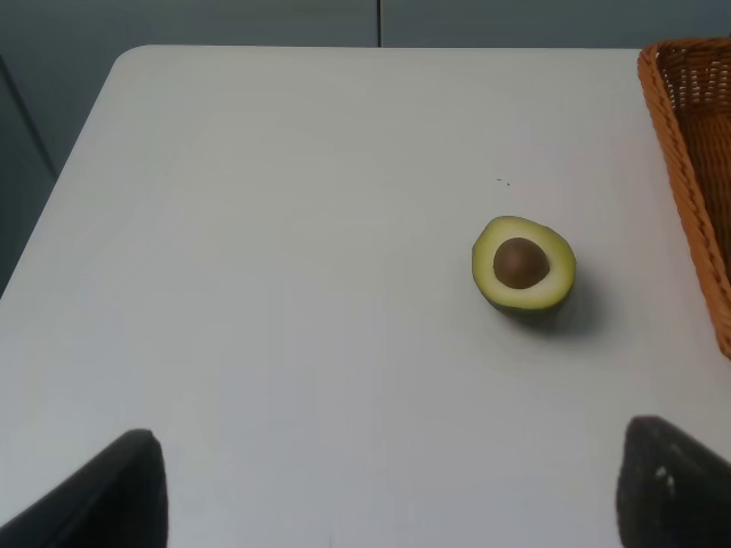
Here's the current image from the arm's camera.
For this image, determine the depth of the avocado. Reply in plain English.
The z-distance from the camera to the avocado is 16 in.
